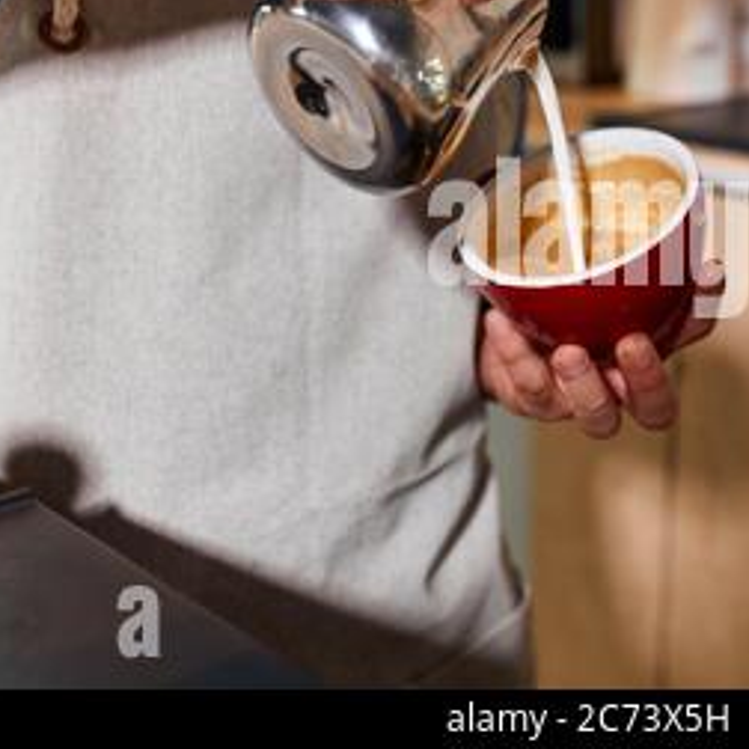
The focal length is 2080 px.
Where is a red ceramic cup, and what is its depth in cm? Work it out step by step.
Position in the image: (610, 283)
Endpoints: (518, 325), (699, 197)
Apparent span = √((699 − 518)² + (325 − 197)²) = 222 px
Actual span ≈ 8.3 cm
Depth = focal length × actual span / apparent span = 2080 × 8.3 / 222 = 77.8 cm
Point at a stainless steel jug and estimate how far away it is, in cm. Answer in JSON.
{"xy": [393, 54], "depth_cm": 66.8}
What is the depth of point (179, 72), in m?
0.796
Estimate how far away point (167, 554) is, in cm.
81.7
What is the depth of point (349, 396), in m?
0.867
